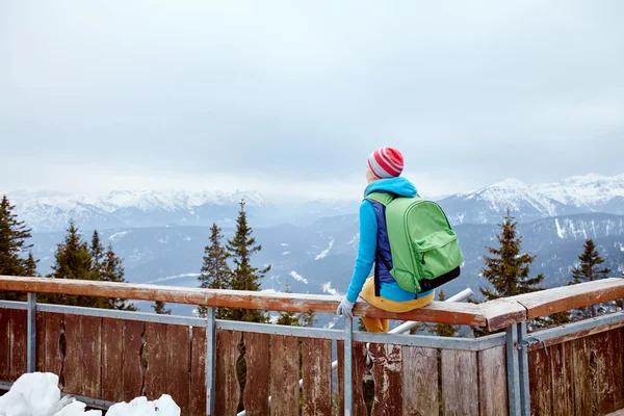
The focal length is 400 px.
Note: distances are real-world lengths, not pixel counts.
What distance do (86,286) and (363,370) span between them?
2.44 meters

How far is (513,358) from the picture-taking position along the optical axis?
2521 mm

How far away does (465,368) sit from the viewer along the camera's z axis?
2.53m

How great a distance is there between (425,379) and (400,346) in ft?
0.84

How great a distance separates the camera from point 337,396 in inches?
110

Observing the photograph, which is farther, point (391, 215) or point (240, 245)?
point (240, 245)

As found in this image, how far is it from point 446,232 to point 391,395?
115 cm

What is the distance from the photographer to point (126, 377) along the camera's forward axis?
3350 mm

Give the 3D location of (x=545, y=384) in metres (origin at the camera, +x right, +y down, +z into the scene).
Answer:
(1.60, 1.21, 2.74)

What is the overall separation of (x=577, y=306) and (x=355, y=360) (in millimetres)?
1543

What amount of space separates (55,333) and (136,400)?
2255mm

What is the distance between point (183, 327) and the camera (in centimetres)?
321

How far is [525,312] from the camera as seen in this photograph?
242 cm

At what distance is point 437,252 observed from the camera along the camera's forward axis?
7.98 feet

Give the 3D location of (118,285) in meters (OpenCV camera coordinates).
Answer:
(-1.63, 0.65, 3.36)

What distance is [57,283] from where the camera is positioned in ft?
11.3

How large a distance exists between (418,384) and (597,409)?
1469mm

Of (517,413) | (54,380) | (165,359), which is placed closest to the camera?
(54,380)

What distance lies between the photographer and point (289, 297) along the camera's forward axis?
278cm

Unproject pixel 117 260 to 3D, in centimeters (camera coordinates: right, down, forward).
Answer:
(-1808, 487, 3700)

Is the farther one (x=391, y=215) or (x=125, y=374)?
(x=125, y=374)

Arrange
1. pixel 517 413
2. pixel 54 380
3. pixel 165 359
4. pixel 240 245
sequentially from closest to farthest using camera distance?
pixel 54 380
pixel 517 413
pixel 165 359
pixel 240 245
